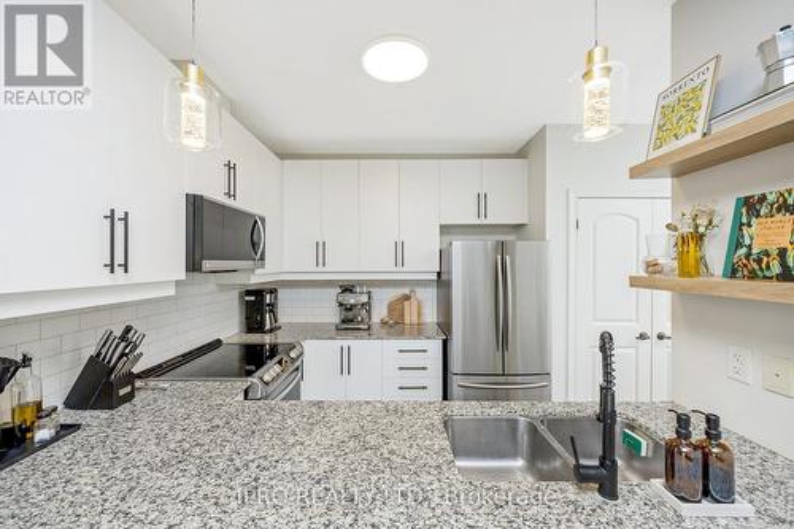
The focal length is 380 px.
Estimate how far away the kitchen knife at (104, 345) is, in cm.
150.9
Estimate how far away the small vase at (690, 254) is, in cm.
122.3
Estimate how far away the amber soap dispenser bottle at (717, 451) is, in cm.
86.7
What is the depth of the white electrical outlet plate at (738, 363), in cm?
119.4
